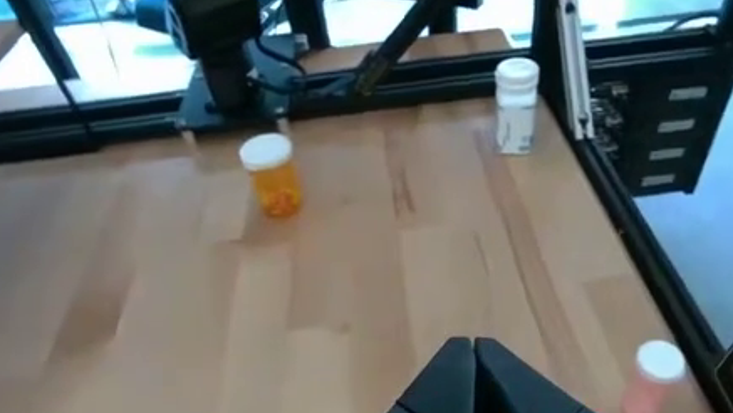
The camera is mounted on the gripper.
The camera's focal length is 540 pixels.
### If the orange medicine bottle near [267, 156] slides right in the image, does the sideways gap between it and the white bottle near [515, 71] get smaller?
yes

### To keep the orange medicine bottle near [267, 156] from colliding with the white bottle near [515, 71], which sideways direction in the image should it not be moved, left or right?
right

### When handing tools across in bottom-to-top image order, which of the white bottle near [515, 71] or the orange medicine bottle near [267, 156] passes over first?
the orange medicine bottle

